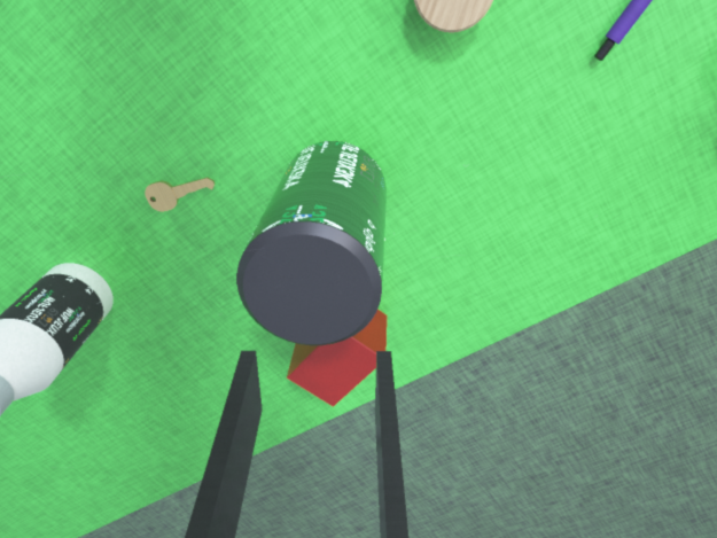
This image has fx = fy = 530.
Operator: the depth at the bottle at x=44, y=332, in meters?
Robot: 0.327 meters
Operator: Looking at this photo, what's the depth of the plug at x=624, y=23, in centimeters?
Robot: 27.6 centimeters
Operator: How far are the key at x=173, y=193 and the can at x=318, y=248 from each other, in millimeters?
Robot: 165 millimeters
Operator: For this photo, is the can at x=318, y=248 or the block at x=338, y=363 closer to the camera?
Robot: the can
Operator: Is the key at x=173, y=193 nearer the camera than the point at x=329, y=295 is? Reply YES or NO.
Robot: NO
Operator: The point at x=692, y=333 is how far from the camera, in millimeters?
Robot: 1150 millimeters
